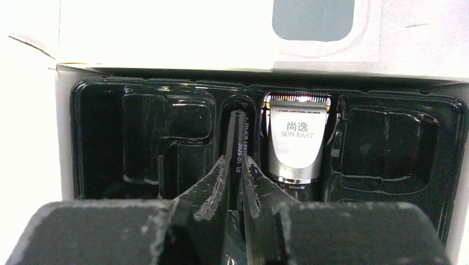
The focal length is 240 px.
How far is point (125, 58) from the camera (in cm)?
15.4
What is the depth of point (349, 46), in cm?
13.4
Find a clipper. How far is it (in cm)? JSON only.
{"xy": [298, 110], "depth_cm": 16.3}
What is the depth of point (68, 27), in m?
0.156
